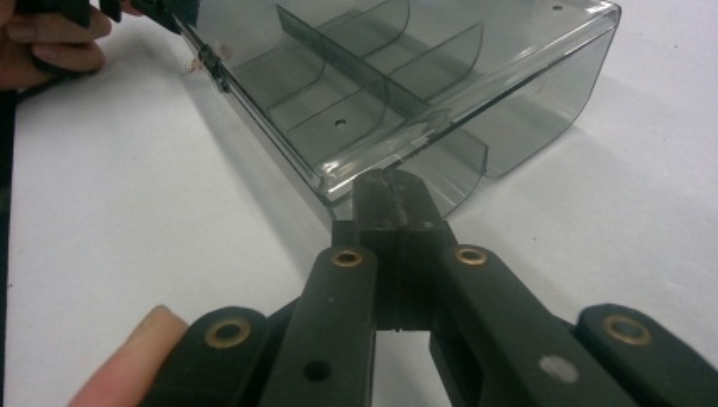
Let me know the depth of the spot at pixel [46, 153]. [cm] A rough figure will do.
22
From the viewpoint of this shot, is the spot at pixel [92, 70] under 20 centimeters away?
No
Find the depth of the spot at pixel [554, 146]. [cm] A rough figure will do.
15
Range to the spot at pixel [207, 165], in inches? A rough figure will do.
7
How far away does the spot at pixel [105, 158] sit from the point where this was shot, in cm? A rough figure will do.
21
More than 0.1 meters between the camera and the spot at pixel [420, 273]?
No
